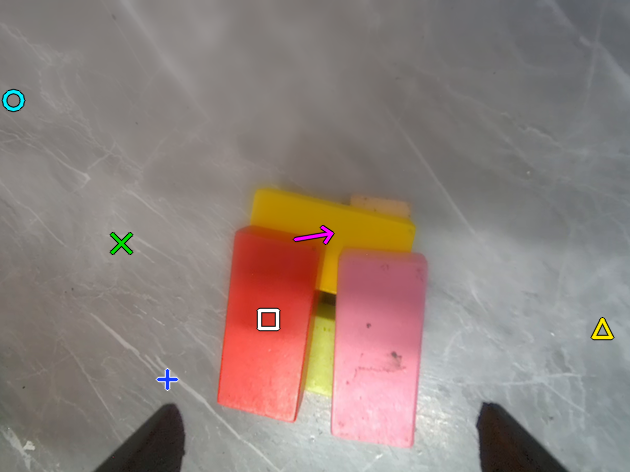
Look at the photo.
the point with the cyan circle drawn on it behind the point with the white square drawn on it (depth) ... 0.057m
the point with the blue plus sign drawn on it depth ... 0.188m
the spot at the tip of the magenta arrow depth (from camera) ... 0.128m
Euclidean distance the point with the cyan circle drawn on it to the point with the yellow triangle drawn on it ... 0.290m
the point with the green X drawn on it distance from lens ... 0.180m
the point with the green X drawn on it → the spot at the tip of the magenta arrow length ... 0.115m
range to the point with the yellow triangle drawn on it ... 0.143m
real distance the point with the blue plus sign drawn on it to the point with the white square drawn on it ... 0.099m
